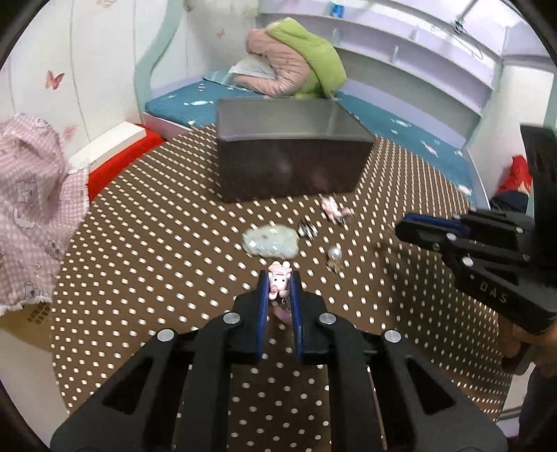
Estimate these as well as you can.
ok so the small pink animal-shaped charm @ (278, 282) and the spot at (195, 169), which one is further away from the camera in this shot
spot at (195, 169)
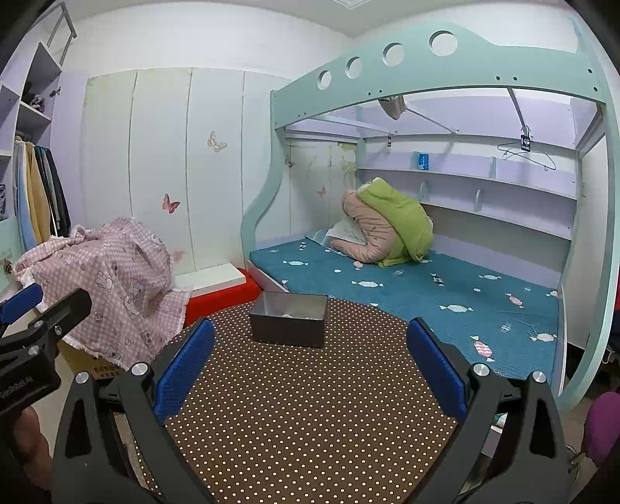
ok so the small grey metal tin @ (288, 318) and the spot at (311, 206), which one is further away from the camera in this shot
spot at (311, 206)
